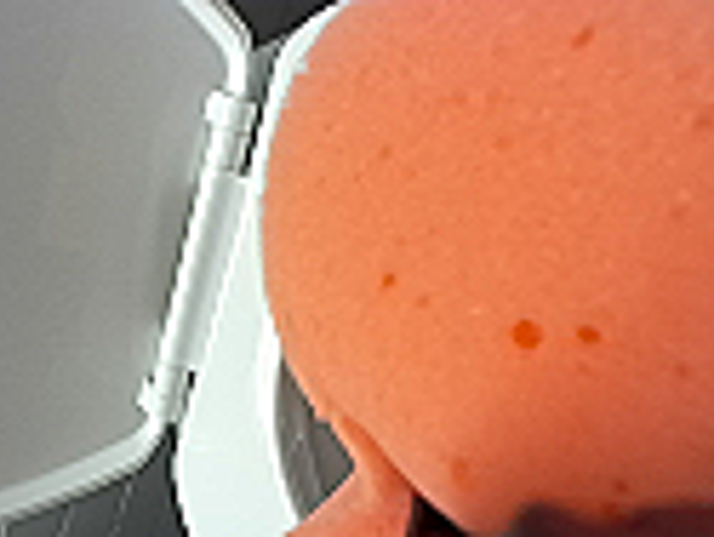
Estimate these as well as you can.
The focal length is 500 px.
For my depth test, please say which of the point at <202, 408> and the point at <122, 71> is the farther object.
the point at <202, 408>
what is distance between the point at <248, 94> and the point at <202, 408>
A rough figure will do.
0.20 metres
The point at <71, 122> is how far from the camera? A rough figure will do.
0.27 metres
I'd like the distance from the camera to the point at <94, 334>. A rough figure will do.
0.31 metres
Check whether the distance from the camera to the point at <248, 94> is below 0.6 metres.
yes
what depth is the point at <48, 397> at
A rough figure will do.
0.31 metres
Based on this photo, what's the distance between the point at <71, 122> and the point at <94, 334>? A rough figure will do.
0.12 metres
